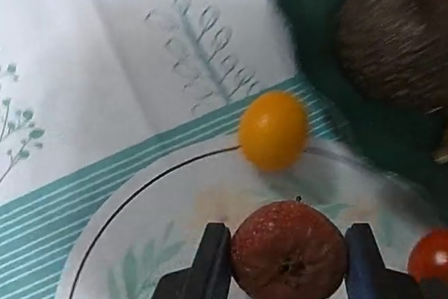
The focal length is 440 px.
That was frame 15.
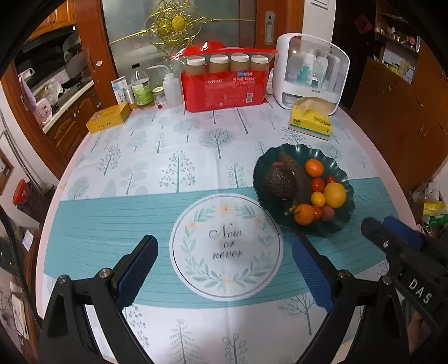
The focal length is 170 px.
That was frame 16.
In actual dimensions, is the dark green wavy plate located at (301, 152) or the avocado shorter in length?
the avocado
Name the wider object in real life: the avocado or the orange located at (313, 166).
the avocado
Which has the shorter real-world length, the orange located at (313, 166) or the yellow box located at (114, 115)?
the orange
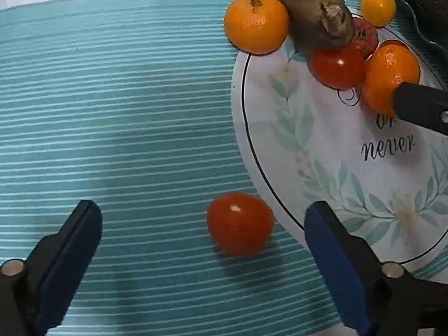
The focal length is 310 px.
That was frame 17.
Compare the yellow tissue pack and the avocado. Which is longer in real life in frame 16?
the yellow tissue pack
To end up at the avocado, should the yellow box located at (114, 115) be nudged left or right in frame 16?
right
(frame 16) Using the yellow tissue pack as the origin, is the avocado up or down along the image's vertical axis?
down
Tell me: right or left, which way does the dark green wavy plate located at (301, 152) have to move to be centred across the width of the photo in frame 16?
left
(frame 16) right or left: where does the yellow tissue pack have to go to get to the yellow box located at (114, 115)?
left
